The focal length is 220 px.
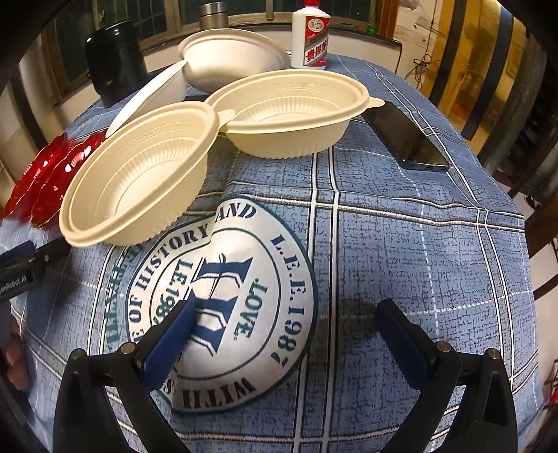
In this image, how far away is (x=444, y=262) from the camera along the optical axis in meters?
0.131

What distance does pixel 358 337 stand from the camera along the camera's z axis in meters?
0.109

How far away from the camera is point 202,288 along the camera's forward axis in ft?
0.382

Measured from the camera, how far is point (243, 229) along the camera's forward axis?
129 mm

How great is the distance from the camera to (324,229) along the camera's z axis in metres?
0.141

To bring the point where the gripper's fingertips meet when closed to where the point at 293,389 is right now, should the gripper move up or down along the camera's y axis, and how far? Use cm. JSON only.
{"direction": "down", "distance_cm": 4.5}

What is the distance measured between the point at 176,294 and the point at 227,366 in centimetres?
5.3

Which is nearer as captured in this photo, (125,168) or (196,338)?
(196,338)

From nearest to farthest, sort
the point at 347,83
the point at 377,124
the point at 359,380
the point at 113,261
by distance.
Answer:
the point at 359,380, the point at 113,261, the point at 347,83, the point at 377,124

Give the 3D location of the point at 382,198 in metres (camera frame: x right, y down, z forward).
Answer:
(0.078, -0.032, 0.156)

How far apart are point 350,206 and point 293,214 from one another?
44mm

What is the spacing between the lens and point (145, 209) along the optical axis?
0.263ft

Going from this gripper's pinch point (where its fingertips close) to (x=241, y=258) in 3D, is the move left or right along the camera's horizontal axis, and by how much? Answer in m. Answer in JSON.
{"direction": "left", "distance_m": 0.026}

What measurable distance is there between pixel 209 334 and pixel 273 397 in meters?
0.049

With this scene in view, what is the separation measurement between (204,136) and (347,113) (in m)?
0.094

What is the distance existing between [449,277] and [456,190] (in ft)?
0.347

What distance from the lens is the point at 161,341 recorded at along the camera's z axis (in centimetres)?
7.2

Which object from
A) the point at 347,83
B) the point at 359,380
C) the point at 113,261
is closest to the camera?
the point at 359,380

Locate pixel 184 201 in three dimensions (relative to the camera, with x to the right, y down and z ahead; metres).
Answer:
(-0.052, -0.019, 0.103)

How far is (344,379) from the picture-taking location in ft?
0.318

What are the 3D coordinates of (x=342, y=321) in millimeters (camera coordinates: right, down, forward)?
(33, 48, 114)

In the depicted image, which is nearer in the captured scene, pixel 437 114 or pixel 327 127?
pixel 327 127

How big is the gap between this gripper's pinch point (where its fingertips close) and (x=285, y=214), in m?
0.054

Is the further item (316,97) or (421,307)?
(316,97)

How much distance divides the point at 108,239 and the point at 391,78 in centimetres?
56.3

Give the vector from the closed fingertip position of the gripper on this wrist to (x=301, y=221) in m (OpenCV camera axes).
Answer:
(0.010, -0.048, 0.011)

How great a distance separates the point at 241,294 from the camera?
4.47 inches
